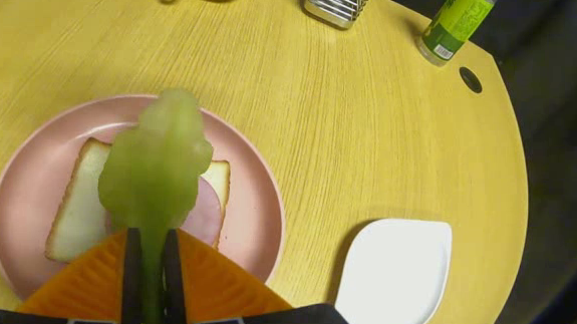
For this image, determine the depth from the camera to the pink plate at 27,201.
It's roughly 176 mm from the lens.
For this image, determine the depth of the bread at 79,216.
It's roughly 184 mm from the lens.
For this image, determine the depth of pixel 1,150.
It's roughly 191 mm from the lens.
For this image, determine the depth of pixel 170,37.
It's roughly 309 mm from the lens.
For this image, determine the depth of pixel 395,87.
It's roughly 404 mm from the lens.
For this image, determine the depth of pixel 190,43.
It's roughly 315 mm from the lens.
